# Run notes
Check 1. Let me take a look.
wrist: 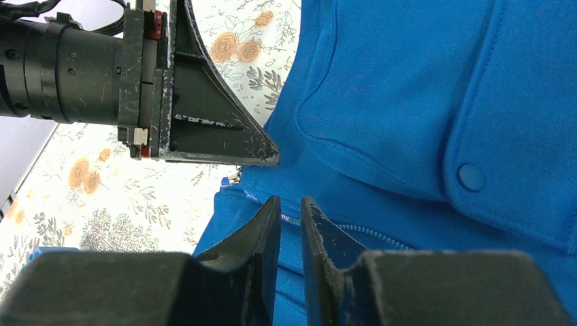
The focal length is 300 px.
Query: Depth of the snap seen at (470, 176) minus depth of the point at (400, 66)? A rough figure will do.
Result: -5 centimetres
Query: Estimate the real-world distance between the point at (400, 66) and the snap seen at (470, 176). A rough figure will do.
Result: 9 centimetres
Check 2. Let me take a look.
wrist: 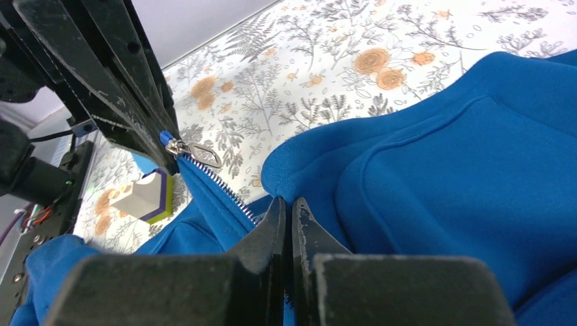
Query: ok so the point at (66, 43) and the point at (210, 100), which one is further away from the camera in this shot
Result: the point at (210, 100)
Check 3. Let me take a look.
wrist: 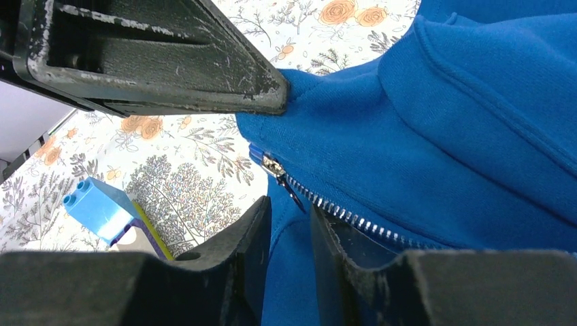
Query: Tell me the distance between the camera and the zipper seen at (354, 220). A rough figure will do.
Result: 10 centimetres
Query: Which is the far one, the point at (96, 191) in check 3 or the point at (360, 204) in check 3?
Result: the point at (96, 191) in check 3
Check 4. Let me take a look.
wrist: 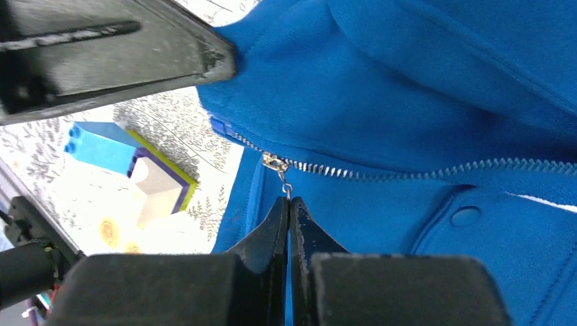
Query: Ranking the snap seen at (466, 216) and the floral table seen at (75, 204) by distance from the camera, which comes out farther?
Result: the floral table
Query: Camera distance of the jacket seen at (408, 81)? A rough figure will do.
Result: 12 centimetres
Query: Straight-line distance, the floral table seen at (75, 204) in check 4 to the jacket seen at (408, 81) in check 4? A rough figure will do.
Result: 39 centimetres
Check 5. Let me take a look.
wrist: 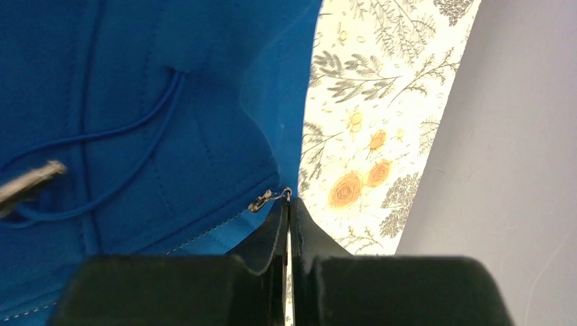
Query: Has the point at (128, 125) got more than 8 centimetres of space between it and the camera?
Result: yes
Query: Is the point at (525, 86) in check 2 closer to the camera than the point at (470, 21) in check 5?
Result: yes
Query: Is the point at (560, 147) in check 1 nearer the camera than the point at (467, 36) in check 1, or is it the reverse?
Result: the point at (560, 147) in check 1
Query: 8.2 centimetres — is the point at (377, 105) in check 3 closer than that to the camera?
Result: no
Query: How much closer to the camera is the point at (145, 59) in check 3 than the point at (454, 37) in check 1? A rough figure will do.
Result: 7 centimetres
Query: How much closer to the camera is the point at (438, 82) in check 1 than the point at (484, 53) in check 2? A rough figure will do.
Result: 9 centimetres
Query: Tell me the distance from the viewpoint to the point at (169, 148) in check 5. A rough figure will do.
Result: 16 centimetres
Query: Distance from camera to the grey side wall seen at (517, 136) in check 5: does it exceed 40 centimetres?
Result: no
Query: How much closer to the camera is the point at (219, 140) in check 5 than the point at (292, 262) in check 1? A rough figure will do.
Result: 3 centimetres
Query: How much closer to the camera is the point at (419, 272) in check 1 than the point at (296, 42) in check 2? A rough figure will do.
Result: 38 centimetres
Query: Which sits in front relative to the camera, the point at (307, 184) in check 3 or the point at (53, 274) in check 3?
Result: the point at (53, 274) in check 3
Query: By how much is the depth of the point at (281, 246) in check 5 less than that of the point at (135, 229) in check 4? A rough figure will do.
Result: 23 centimetres
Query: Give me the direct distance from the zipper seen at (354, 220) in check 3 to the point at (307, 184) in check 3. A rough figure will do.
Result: 2 centimetres
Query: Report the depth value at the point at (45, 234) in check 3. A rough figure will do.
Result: 32 centimetres
